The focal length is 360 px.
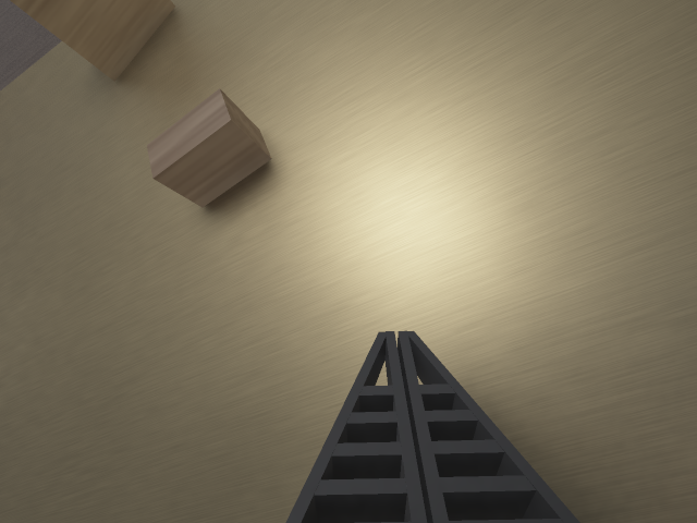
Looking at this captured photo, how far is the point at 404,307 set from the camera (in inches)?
4.93

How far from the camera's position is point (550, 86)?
12.9 cm

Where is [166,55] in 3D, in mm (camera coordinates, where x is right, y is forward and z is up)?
(-123, 245, 139)

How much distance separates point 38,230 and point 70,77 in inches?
5.56

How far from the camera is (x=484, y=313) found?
0.115 meters

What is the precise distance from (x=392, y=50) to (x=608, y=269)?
0.127 metres

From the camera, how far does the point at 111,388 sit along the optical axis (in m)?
0.169

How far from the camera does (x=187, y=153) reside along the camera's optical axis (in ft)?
0.504

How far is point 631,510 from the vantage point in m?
0.088

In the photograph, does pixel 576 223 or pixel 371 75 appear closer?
pixel 576 223

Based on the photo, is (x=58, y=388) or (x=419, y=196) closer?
(x=419, y=196)

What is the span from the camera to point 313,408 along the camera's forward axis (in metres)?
0.127

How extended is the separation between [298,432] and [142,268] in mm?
120

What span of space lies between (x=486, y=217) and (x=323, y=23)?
141mm

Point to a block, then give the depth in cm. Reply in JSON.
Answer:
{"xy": [208, 150], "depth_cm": 15.7}

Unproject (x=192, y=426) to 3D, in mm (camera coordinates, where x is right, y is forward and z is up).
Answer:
(-62, 145, -66)

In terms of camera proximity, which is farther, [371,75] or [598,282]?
[371,75]

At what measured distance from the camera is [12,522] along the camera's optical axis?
6.58 inches
